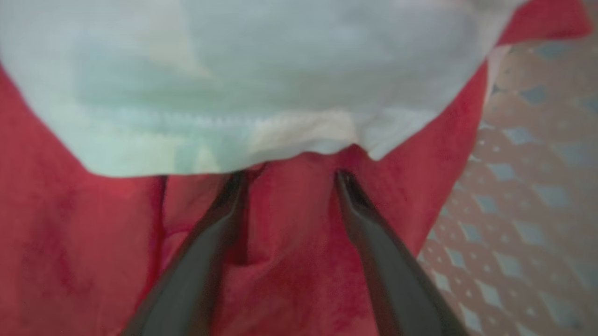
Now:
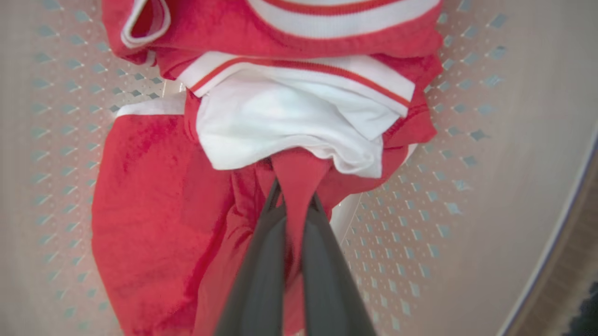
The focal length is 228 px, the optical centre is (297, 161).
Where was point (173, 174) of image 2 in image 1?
[0, 166]
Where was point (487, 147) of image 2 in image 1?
moved
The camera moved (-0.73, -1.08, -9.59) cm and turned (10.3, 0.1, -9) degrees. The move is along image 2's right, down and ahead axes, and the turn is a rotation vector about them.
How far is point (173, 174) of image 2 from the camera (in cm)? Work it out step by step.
Same point in image 1: (0, 166)
Lens distortion: too large to triangulate
Estimated depth ≈ 16.3 cm
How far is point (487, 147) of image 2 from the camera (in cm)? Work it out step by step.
Same point in image 1: it moved, so can't triangulate
Estimated depth ≈ 10.0 cm
